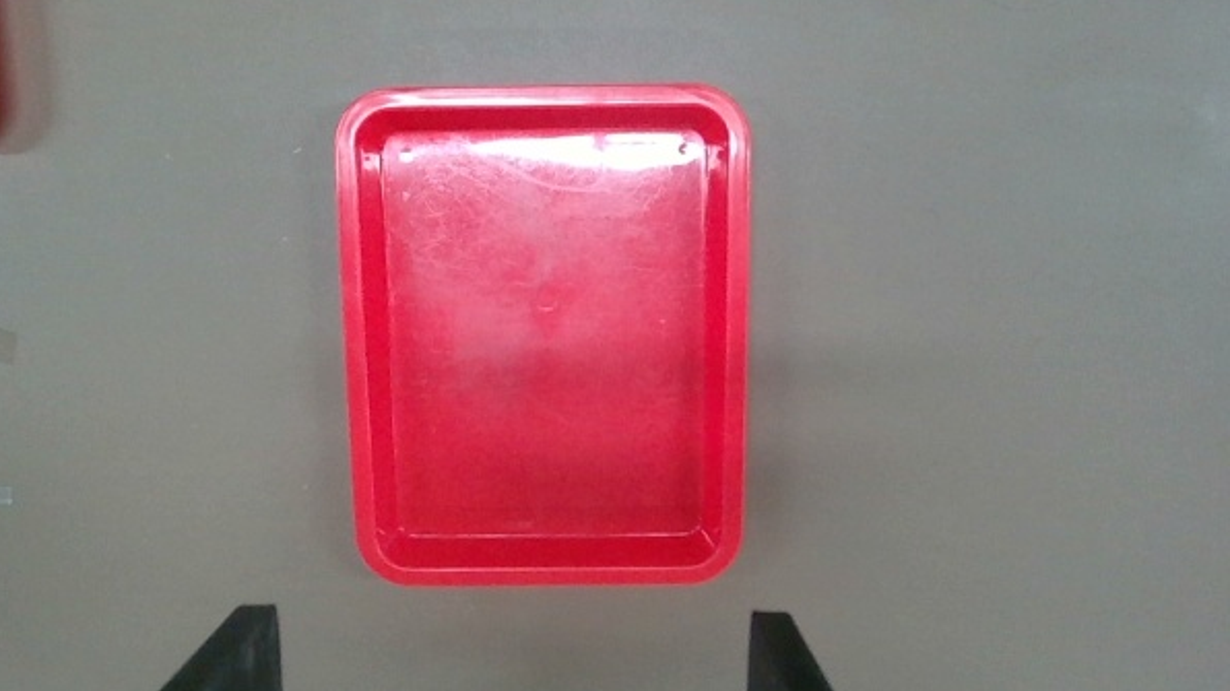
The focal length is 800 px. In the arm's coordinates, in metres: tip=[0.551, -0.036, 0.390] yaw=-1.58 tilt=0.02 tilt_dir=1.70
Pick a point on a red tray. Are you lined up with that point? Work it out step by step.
Red tray: at (543, 337)
Where the gripper would land: (563, 356)
Offset right in the image ≈ -0.013 m
Offset up in the image ≈ 0.014 m
Image right, in the arm's axes = (cos(yaw), sin(yaw)) = (cos(-1.58), sin(-1.58)) = (-0.009, -1.000)
Image up, in the arm's axes = (-sin(yaw), cos(yaw)) = (1.000, -0.009)
Move = offset right * image right + offset up * image up = -0.013 * (-0.009, -1.000) + 0.014 * (1.000, -0.009) = (0.014, 0.013) m
Target = tip + move = (0.551, -0.036) + (0.014, 0.013) = (0.565, -0.023) m
Length of the move = sqrt(0.014^2 + 0.013^2) = 0.019 m
Lined up (within 0.02 m)? 0.019 < 0.02, so yes
